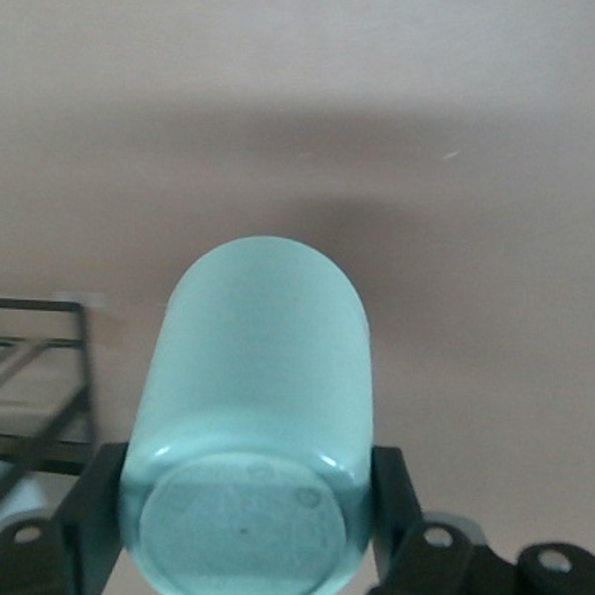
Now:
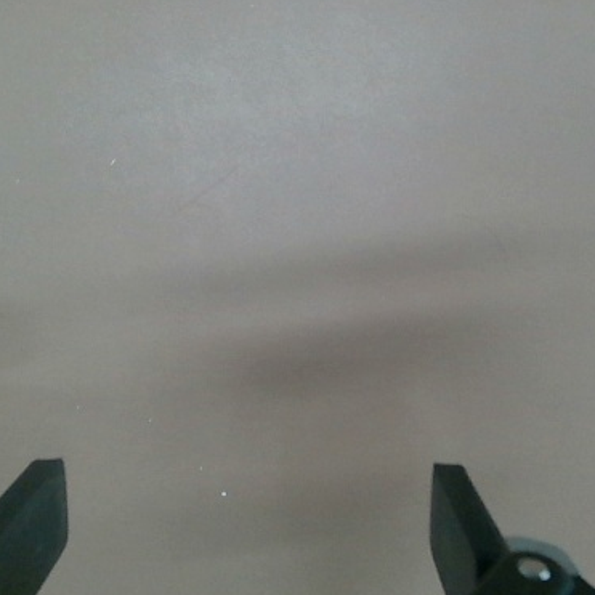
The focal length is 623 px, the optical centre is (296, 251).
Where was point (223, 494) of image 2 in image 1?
hidden
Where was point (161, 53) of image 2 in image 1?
[575, 0]
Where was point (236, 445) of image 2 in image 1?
[507, 540]
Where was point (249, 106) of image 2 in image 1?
out of view
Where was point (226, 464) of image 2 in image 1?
hidden
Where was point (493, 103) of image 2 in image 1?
out of view
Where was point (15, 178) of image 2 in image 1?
[303, 147]
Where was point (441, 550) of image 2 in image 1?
on the gripper
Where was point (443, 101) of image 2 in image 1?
out of view
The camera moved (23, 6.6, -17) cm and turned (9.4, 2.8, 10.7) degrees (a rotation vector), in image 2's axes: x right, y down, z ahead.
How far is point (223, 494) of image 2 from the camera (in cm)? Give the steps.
Same point in image 1: hidden, so can't triangulate
Depth by eye ≈ 59.2 cm
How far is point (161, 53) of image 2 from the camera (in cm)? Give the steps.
Same point in image 1: (575, 0)
Lens distortion: small
With the camera's turn undone = (575, 0) rotated by (-9.4, -2.8, -10.7) degrees = (487, 75)
Disparity in x = 487 - 161 = 326 px
Pixels from centre = 487 - 296 = 191 px
Depth = (focal length * move right - pixels from centre * move ahead) / disparity = (623 * 23 - 191 * (-17)) / 326 = (14329 - (-3247)) / 326 = 17576 / 326 = 53.9 cm
